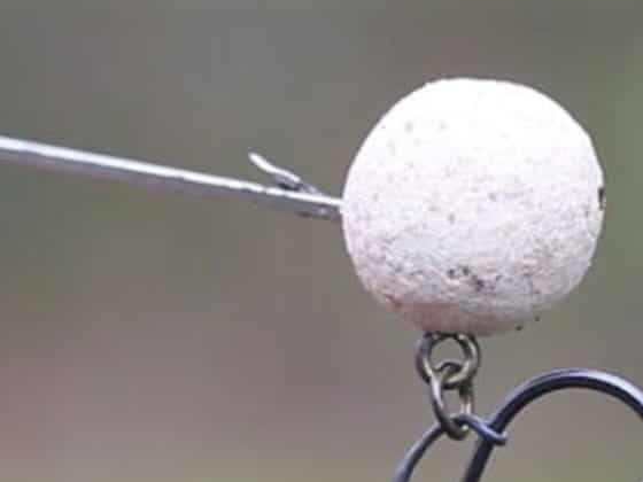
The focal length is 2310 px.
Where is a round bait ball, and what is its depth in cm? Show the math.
Pixel: (474, 207)
Edge pixels: (362, 281), (586, 132)
Size in the image = √((586 - 362)² + (281 - 132)²) = 269 px
Physical size ≈ 1.5 cm
Depth = focal length · physical size / size in the image = 2310 · 1.5 / 269 = 12.9 cm
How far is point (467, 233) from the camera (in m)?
0.130
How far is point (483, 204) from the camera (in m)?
0.130
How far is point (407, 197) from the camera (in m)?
0.130
